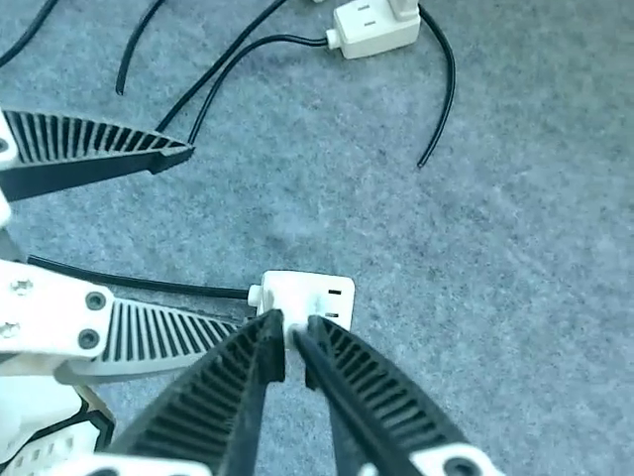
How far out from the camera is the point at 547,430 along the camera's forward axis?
230 millimetres

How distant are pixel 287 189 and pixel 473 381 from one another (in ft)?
0.484

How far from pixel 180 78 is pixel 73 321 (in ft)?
0.711

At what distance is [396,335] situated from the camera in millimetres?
243

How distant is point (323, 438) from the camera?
9.19 inches

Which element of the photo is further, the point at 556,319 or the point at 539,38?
the point at 539,38

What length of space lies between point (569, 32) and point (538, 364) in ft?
0.676

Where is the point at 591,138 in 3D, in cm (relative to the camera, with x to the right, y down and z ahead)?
(15.6, -6.0, 26.5)

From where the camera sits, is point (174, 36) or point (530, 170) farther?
point (174, 36)

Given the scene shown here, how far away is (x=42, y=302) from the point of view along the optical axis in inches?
4.12

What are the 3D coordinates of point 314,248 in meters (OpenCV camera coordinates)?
(-0.008, 0.005, 0.256)

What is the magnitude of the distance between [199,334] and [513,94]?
235 mm

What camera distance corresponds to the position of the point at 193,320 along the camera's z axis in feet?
0.468

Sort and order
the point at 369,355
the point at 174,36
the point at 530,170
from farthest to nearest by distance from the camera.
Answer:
1. the point at 174,36
2. the point at 530,170
3. the point at 369,355

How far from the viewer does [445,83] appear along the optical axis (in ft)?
0.910

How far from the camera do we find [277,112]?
277 millimetres

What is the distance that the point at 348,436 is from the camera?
0.289 feet

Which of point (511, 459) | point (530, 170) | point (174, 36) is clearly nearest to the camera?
point (511, 459)

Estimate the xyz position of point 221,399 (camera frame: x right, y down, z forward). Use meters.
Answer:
(-0.022, 0.032, 0.090)

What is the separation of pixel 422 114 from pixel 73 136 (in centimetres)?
19.6

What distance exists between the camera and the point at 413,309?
0.246m

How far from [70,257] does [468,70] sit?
264 mm

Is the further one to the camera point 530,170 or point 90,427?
point 530,170
